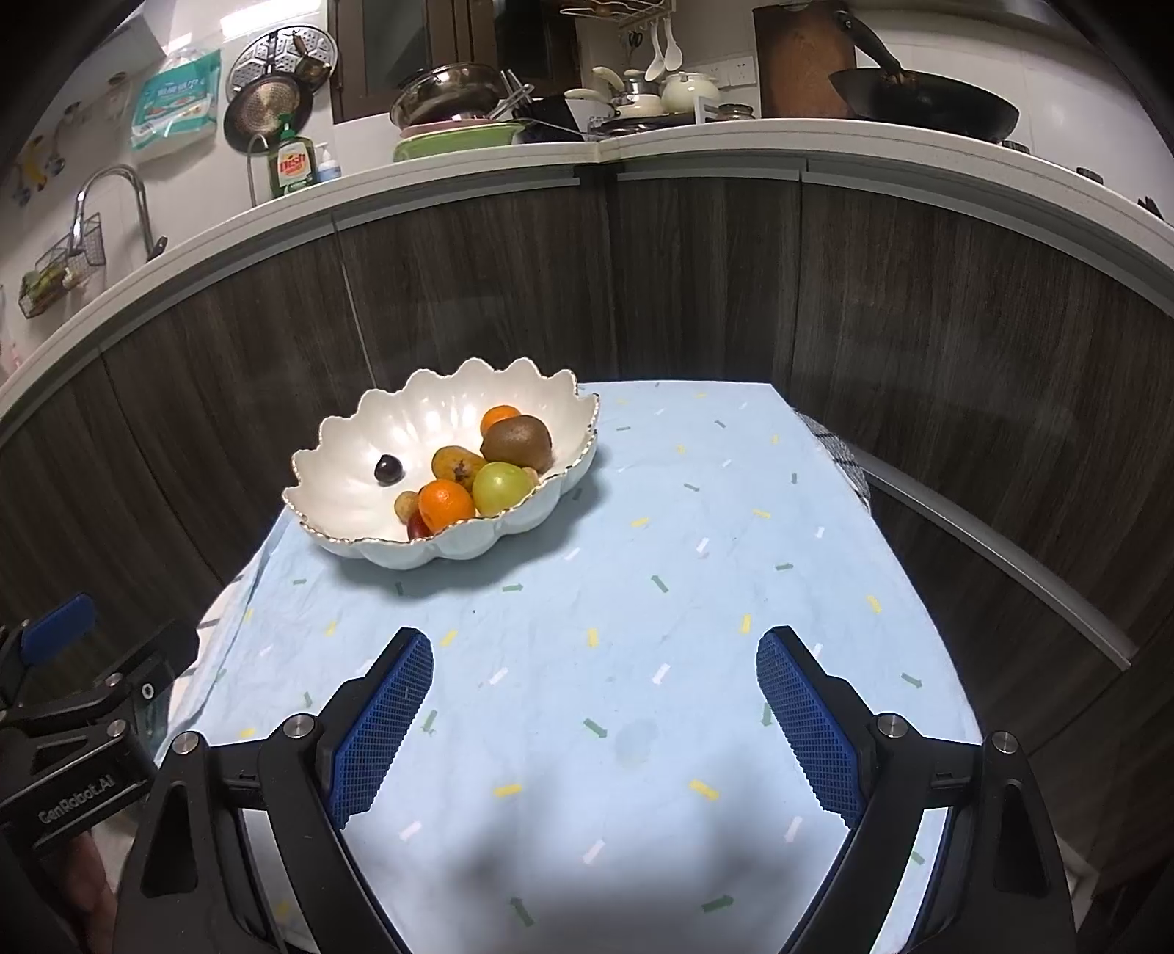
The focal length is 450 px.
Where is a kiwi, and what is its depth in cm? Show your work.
Position in the image: (519, 442)
Edges: (486, 432), (551, 448)
Size in pixels = √((551 - 486)² + (448 - 432)²) = 67 px
True size ≈ 5.8 cm
Distance from the camera = focal length · true size / size in pixels = 450 · 5.8 / 67 = 39.0 cm
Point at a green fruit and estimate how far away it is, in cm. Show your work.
Position in the image: (503, 485)
Edges: (473, 499), (524, 472)
Size in pixels = √((524 - 473)² + (499 - 472)²) = 58 px
True size ≈ 4.3 cm
Distance from the camera = focal length · true size / size in pixels = 450 · 4.3 / 58 = 33.4 cm
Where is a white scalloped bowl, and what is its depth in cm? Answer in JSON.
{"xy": [340, 505], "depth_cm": 36.7}
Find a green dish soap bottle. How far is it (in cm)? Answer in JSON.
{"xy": [283, 177], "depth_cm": 60.3}
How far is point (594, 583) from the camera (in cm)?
31.1
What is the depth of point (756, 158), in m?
0.398
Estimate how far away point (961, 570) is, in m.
0.402
